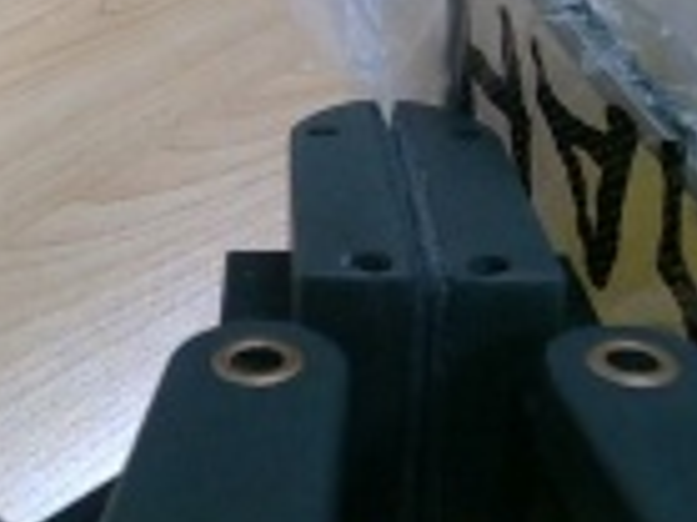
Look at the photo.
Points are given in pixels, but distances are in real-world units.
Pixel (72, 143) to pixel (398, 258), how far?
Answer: 20.2cm
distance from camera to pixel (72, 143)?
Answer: 27.5cm
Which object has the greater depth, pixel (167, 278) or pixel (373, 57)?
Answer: pixel (167, 278)
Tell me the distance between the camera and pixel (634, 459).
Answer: 7.0cm
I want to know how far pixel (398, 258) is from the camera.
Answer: 8.9cm
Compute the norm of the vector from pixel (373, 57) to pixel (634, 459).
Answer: 7.6cm
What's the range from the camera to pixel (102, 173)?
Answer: 27.1cm
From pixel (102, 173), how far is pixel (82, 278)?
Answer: 3.4cm
